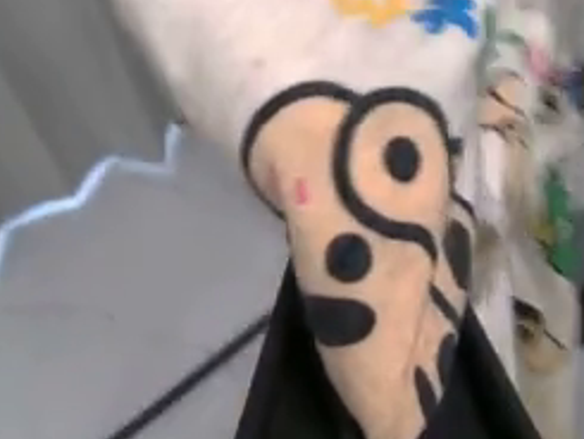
distance the surface at column 206, row 172 to the surface at column 106, row 39: 0.33 metres
the surface at column 206, row 172 z-depth: 1.58 metres
the surface at column 106, row 39 distance to camera: 1.42 metres
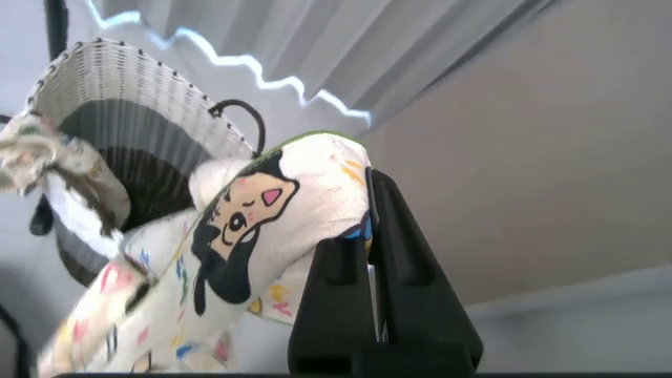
distance the surface at column 160, row 204 to the surface at column 332, row 119: 0.88 metres
the surface at column 160, row 204 z-depth: 0.90 metres
the surface at column 332, row 119 distance to camera: 1.56 metres
